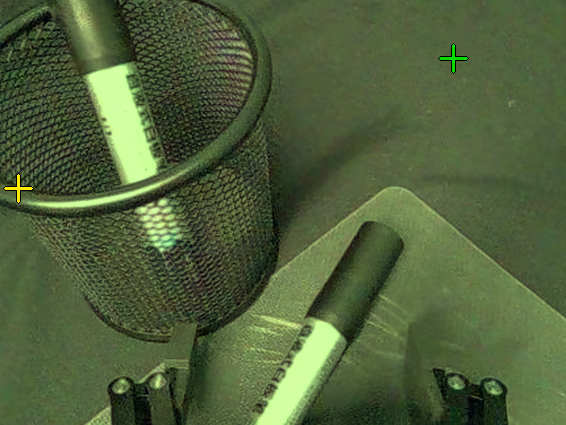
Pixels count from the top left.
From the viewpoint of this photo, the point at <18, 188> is 12 cm away.
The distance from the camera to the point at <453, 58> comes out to 27 cm.
